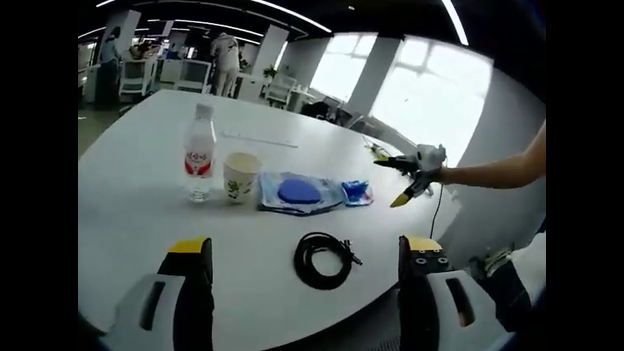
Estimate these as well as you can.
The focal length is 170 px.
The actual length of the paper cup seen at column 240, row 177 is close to nine centimetres.
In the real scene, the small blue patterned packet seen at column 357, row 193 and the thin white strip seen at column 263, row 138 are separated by thirty-eight centimetres, point to point.
